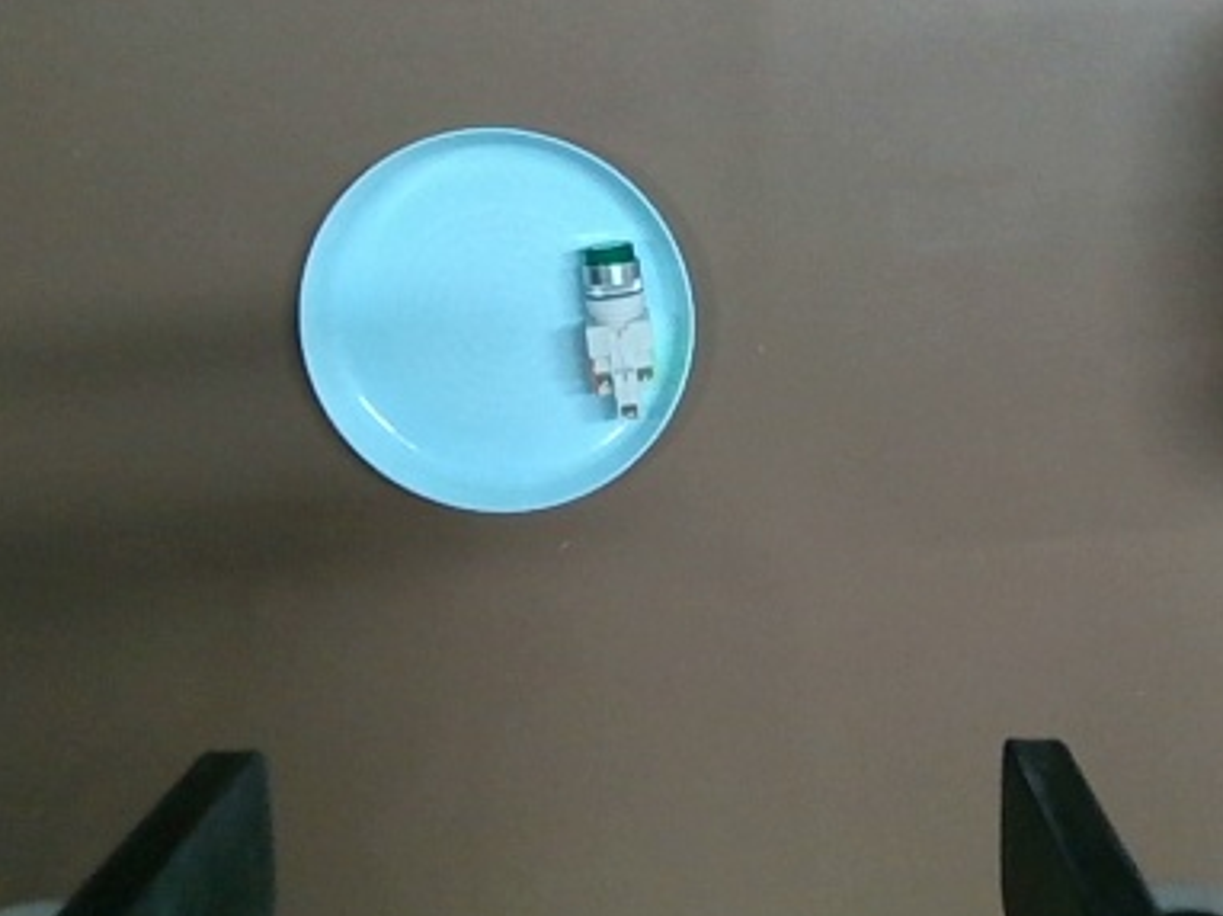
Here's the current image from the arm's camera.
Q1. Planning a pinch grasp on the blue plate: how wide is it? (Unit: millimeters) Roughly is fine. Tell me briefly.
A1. 185mm wide.

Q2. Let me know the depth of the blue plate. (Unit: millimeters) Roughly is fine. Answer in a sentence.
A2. The blue plate sits about 589mm away.

